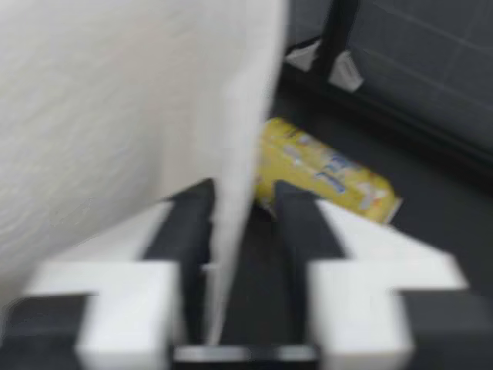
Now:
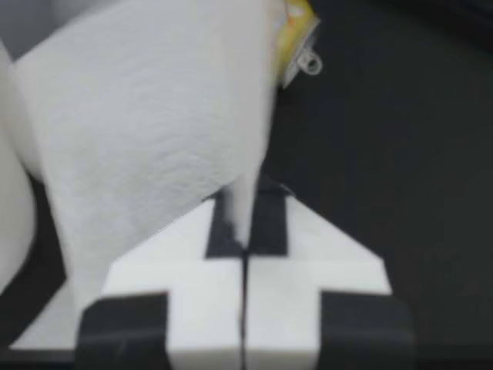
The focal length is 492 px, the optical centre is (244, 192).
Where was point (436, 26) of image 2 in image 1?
[490, 195]
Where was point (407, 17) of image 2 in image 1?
[462, 185]
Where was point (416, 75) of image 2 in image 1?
[475, 243]
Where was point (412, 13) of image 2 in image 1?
[466, 181]
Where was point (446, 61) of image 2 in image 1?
out of view
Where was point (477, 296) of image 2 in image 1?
out of view
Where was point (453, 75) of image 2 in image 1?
out of view
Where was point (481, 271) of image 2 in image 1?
out of view
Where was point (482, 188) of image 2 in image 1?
out of view
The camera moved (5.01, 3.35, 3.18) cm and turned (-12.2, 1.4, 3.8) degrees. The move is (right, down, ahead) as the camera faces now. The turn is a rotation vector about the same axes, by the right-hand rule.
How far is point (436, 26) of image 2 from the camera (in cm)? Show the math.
In image 1: (490, 195)
Lens distortion: small
Without the rotation = (490, 195) rotated by (12.2, -1.4, -3.8) degrees = (477, 73)
Parallax in y = 73 - 26 = 47 px
Pixels from centre = 73 - 192 = -119 px
Depth = (focal length * move down - pixels from centre * move ahead) / parallax = (492 * 3.35 - (-119) * 3.18) / 47 = (1648.2 - (-378.42)) / 47 = 2026.62 / 47 = 43.1 cm
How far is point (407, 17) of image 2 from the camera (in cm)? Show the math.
In image 1: (462, 185)
Lens distortion: small
Without the rotation = (462, 185) rotated by (12.2, -1.4, -3.8) degrees = (449, 64)
Parallax in y = 64 - 17 = 47 px
Pixels from centre = 64 - 192 = -128 px
Depth = (focal length * move down - pixels from centre * move ahead) / parallax = (492 * 3.35 - (-128) * 3.18) / 47 = (1648.2 - (-407.04)) / 47 = 2055.24 / 47 = 43.7 cm
